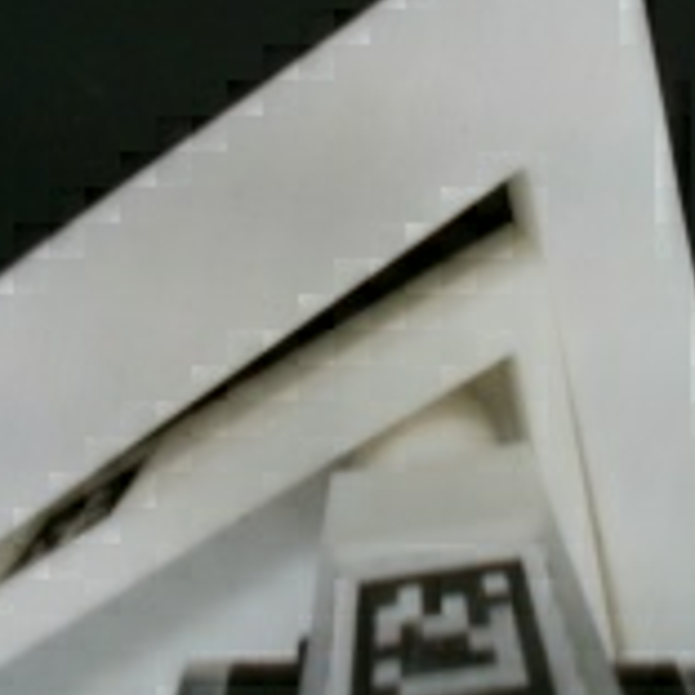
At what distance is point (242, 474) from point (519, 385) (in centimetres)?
4.3

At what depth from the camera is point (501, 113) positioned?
10.1 cm

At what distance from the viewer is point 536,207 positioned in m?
0.103

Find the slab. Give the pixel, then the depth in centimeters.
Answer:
(309, 256), 10.6 centimeters

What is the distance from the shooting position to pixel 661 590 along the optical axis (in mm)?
109

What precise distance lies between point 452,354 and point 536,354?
1.4 centimetres

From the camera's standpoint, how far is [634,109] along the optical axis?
100mm

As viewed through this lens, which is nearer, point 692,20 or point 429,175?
point 429,175

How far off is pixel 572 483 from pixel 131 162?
3.35 inches

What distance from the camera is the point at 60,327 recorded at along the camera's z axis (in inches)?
4.34

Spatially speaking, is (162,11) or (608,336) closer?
(608,336)

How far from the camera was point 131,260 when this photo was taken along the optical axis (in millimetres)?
108

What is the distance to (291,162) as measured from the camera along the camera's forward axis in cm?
10.5

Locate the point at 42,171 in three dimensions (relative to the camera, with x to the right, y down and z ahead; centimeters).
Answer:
(-5.6, -1.8, 13.5)

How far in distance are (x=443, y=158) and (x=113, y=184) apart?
6.5 cm

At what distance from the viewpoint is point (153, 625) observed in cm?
14.1

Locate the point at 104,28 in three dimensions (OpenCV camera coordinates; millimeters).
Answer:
(-44, -32, 131)
